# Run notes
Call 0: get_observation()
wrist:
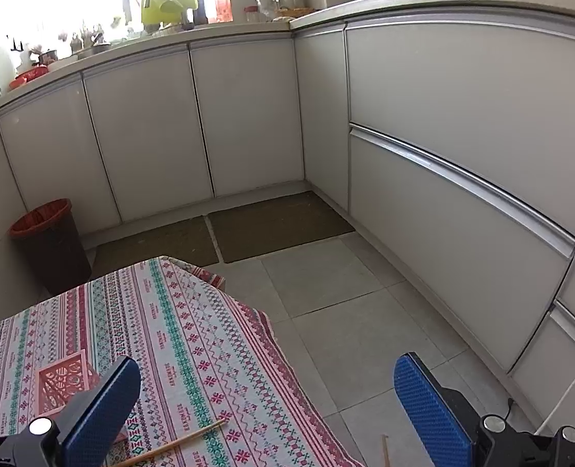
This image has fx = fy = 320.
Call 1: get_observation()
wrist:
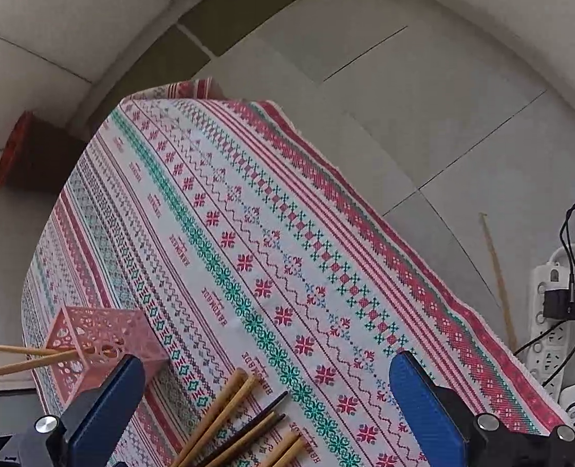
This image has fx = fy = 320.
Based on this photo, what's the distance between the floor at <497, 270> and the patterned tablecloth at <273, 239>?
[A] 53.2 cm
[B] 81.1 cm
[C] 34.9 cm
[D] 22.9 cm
C
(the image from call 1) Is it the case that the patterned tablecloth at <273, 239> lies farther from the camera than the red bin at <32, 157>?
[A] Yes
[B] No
B
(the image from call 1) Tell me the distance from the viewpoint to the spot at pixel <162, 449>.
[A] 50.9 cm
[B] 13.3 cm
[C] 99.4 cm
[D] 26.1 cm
D
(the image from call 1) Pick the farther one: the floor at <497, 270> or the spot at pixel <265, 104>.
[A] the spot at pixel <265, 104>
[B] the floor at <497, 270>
B
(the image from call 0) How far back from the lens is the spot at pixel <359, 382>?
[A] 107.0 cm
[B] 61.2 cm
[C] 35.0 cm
B
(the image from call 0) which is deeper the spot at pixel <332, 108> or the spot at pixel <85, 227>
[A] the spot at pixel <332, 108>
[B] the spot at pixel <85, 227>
B
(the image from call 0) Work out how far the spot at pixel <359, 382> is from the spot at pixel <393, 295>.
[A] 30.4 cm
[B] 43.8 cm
A
